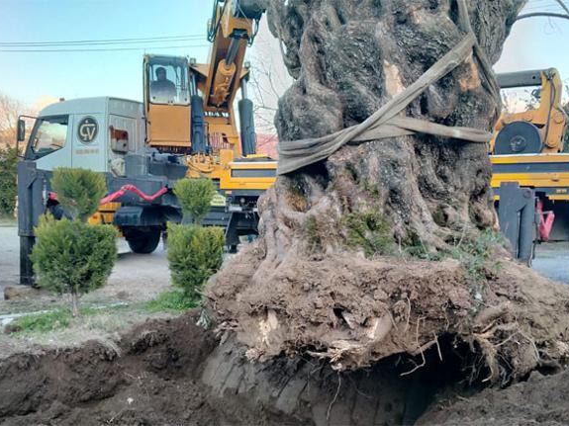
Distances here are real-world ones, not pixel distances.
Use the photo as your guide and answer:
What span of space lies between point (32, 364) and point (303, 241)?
7.09ft

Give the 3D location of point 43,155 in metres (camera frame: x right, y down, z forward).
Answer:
(-4.92, -1.17, 11.23)

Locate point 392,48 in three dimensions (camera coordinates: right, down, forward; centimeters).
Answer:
(60, -92, 303)

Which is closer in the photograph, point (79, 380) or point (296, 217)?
point (296, 217)

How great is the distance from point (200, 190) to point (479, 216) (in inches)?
184

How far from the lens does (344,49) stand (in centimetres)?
316

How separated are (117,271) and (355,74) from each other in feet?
22.8

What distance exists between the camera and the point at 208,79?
461 inches

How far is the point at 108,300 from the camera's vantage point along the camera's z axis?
6.35m

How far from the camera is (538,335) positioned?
2474 mm

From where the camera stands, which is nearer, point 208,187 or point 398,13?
point 398,13

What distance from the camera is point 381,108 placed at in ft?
9.50

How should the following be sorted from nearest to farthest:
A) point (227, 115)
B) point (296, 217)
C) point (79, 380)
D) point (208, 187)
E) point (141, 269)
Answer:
point (296, 217)
point (79, 380)
point (208, 187)
point (141, 269)
point (227, 115)

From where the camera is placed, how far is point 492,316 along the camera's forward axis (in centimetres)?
234

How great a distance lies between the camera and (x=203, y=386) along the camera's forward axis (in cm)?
358

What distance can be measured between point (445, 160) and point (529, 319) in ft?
3.79

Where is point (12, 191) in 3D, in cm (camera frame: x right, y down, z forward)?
(-1060, -85, 2148)

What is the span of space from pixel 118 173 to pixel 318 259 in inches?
349

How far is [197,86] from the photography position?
12153 mm

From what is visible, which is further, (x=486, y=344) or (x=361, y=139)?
(x=361, y=139)

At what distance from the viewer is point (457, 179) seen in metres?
3.22

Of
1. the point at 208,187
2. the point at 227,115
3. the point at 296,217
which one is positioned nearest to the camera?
the point at 296,217

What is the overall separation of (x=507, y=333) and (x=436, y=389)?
819 millimetres
